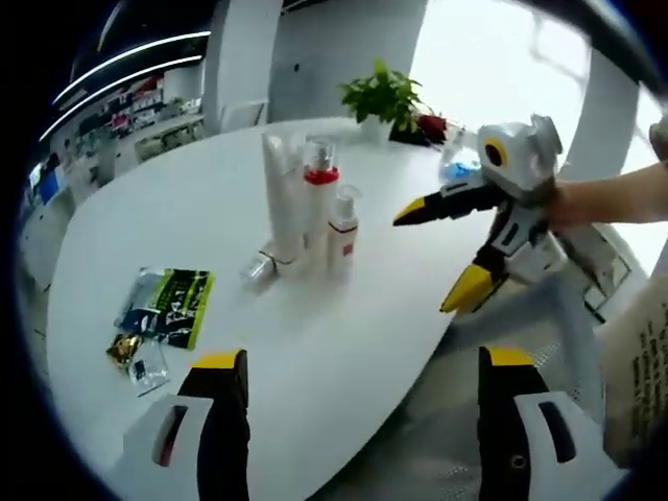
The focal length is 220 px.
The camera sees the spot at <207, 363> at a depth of 7.6 cm.
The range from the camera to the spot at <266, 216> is 37.3 cm.
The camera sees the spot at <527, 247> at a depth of 14.3 cm.
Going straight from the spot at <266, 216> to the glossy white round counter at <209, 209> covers 13.5 cm.
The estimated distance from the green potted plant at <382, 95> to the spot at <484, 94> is 156.1 cm.
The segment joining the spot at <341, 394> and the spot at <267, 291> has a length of 15.2 cm.
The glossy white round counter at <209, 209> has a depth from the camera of 36.5 cm.
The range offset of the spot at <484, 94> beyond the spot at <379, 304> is 112.7 cm.
